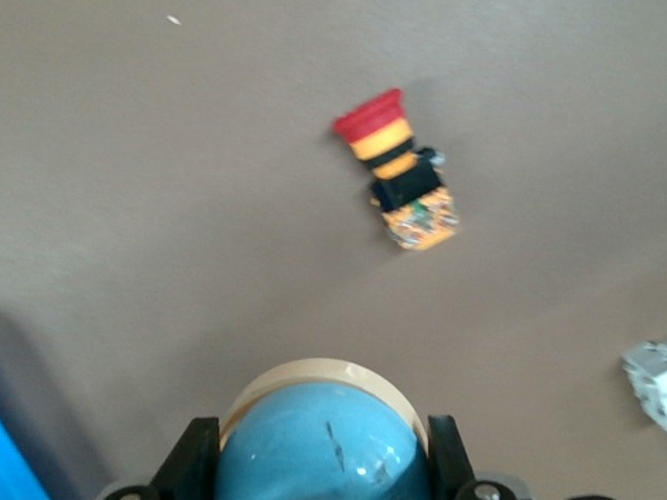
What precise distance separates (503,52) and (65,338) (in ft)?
0.939

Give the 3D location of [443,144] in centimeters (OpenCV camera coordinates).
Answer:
(5.8, -5.6, 28.8)

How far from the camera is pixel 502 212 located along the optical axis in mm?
294

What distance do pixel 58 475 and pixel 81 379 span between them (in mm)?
64

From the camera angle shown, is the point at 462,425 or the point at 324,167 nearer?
the point at 324,167

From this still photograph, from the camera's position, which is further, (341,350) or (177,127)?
(341,350)

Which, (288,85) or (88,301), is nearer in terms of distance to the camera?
(288,85)

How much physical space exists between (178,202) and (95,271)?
62 mm

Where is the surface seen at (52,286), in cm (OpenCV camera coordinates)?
(-15.6, 2.0, 31.0)

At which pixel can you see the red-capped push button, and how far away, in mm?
(399, 175), 264 mm

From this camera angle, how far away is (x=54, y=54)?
0.285 m

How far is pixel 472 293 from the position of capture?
0.303m

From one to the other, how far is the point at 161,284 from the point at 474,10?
8.72 inches

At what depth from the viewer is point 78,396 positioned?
32.2cm

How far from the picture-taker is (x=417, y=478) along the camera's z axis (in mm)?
134

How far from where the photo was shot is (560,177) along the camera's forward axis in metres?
0.289

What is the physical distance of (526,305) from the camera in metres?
0.303

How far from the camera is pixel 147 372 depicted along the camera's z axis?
12.52 inches
